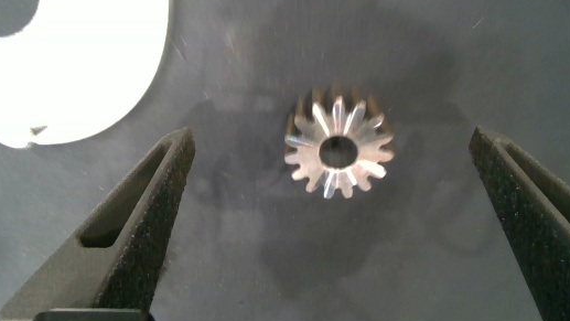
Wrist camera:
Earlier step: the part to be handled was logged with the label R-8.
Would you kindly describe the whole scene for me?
A small metal gear with a hole in its centre sits on a dark, smooth surface, between two dark gripper fingers at the left and right edges. Part of a white object with a curved edge is visible in the upper left corner.
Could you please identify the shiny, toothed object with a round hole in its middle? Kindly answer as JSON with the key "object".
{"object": "gear"}
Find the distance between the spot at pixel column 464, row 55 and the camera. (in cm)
14.2 centimeters
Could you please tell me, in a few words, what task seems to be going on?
Possibly picking up a gear
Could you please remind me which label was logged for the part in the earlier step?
The part was logged with the label R-8.
